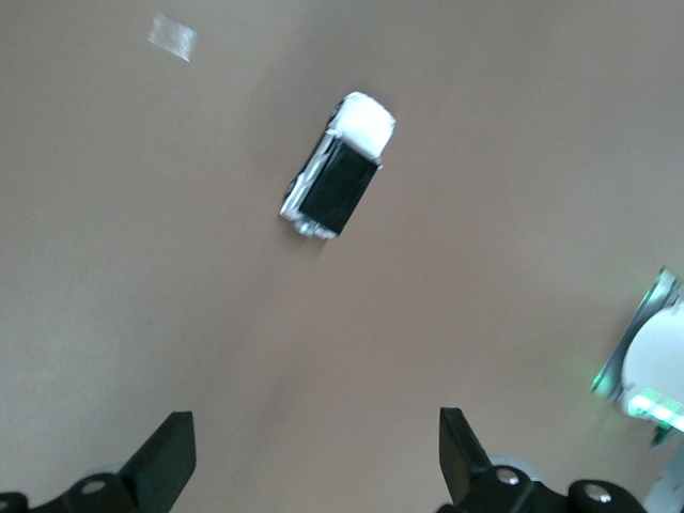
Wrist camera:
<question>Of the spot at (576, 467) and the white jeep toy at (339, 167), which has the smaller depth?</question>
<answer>The white jeep toy at (339, 167)</answer>
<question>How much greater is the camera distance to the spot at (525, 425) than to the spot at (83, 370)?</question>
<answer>192 millimeters</answer>
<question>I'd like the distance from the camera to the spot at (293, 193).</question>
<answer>364 millimeters</answer>
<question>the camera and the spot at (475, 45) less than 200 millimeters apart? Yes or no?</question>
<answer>No</answer>
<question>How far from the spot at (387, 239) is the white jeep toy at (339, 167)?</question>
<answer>104 millimeters</answer>
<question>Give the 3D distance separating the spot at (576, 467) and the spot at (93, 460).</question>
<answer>620 millimeters</answer>
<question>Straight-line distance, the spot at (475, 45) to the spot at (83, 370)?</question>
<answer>468 millimeters</answer>
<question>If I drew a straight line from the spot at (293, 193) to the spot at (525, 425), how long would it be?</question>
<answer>434 millimeters</answer>
